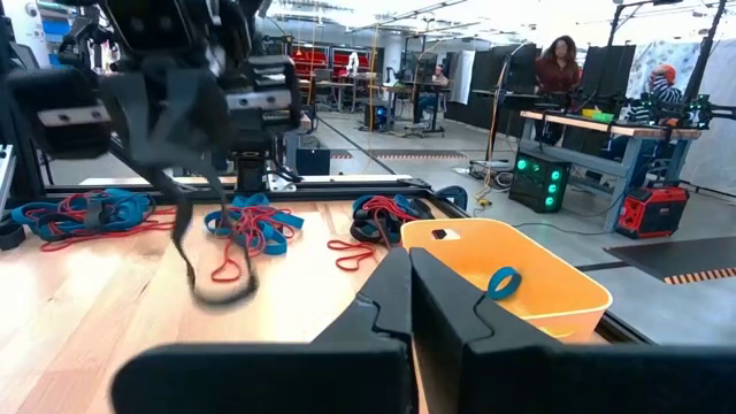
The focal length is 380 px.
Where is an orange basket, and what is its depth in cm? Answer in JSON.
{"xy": [560, 300], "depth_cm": 38.1}
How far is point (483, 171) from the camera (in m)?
4.25
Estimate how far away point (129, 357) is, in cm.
32.7
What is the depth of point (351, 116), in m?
5.49
